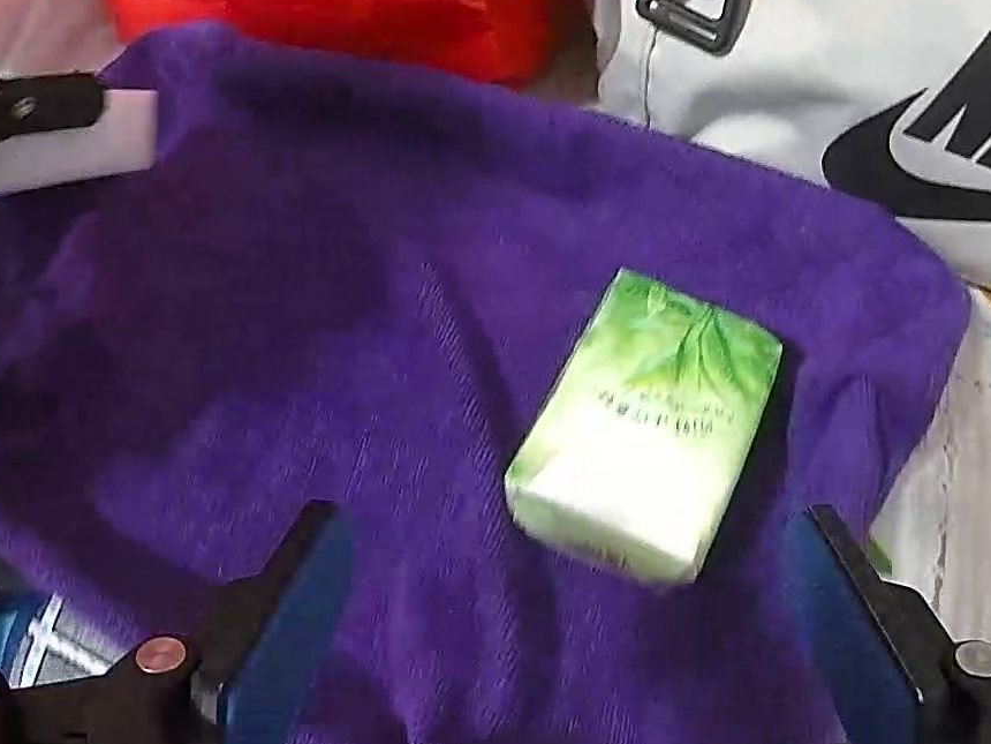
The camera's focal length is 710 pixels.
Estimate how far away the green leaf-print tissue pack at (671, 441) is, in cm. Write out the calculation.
True span ≈ 5.3 cm
Opposite edges: (552, 392), (740, 470)
Span in the image = √((740 − 552)² + (470 − 392)²) = 204 px
Distance from the camera = focal length × true span / span in the image = 710 × 5.3 / 204 = 18.4 cm
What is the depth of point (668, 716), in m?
0.153
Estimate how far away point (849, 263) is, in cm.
20.8
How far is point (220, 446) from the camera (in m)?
0.200
